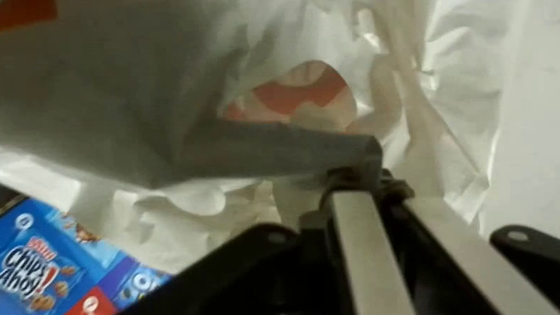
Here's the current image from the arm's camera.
Operator: Which lies at a shorter distance from the camera: pixel <7, 212> or pixel <538, 63>?
Robot: pixel <538, 63>
Operator: Which is closer: pixel <72, 230>, pixel <532, 288>?
Robot: pixel <532, 288>
Operator: Tell me the distance from the viewpoint to pixel <409, 306>. Report lengths in mm.
Robot: 91
